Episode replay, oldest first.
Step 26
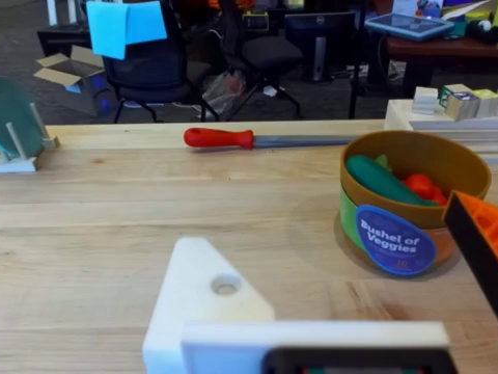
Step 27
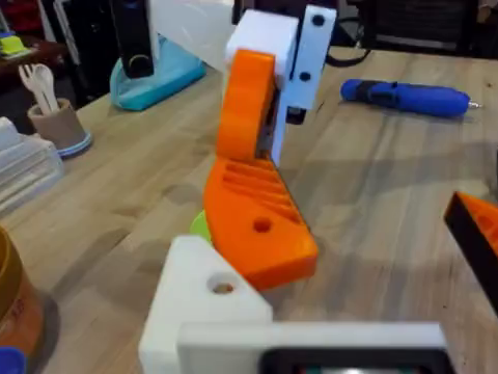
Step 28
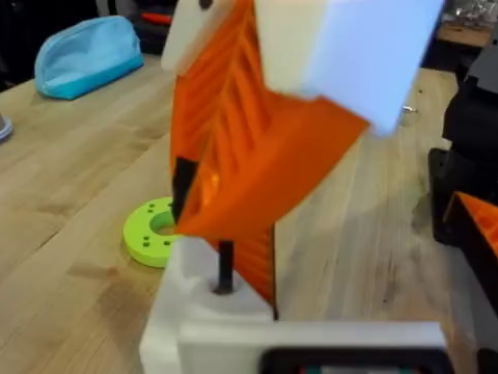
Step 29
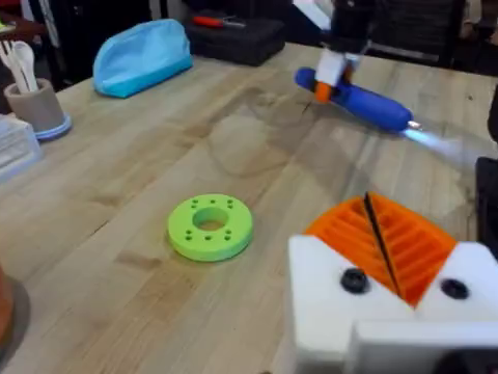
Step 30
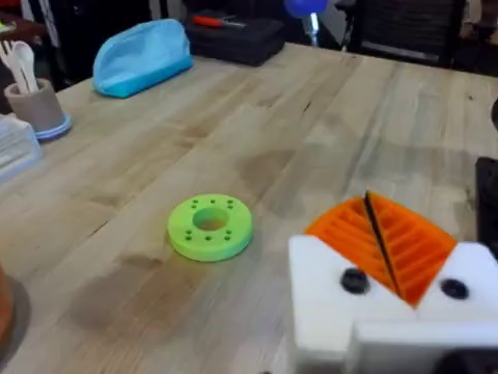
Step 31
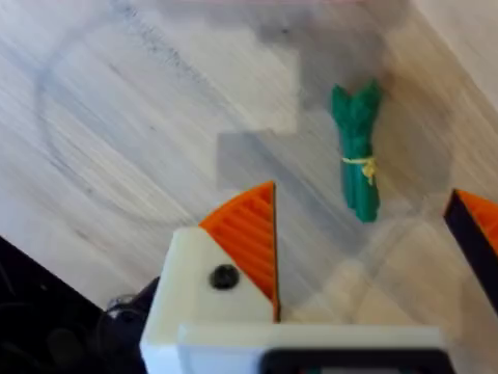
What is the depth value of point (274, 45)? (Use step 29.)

0.867 metres.

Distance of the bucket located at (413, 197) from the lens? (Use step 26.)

0.324 metres.

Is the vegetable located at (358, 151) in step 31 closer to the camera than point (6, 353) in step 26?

Yes.

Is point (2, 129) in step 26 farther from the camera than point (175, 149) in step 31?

Yes.

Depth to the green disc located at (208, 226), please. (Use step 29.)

0.414 metres.

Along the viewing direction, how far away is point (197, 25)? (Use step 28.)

0.142 metres.

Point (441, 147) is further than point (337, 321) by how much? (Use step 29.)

0.460 metres.

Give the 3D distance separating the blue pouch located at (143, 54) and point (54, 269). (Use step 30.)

0.459 metres.

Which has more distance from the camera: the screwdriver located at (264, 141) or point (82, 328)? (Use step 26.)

The screwdriver located at (264, 141).

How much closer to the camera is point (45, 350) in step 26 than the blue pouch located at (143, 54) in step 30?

0.373 metres.

